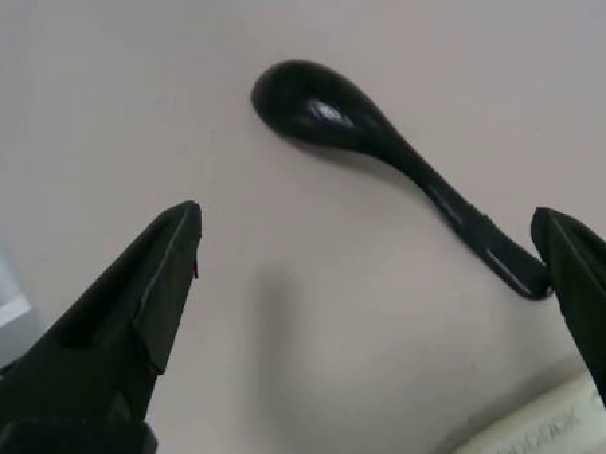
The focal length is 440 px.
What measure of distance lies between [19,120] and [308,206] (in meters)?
0.136

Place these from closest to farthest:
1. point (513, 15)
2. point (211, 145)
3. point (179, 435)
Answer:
point (179, 435), point (211, 145), point (513, 15)

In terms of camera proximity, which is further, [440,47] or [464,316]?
[440,47]

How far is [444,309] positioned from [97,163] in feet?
0.578

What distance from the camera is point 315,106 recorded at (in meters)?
0.204

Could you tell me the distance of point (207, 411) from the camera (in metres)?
0.182

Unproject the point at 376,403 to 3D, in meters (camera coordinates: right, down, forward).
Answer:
(0.033, 0.078, 0.191)

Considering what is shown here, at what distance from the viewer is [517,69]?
0.857 ft

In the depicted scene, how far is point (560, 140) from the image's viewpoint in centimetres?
25.0

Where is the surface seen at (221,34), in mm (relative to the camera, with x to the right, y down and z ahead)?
(-43, -102, 235)

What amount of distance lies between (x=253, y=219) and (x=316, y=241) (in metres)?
0.031

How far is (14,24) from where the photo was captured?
221 mm

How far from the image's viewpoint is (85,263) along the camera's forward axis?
19.2cm

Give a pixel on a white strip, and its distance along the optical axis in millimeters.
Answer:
(540,431), 193 millimeters

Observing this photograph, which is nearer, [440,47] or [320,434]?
[320,434]

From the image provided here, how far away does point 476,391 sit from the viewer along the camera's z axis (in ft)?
0.652

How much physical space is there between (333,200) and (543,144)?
13.5 cm

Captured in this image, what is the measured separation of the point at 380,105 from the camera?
238mm
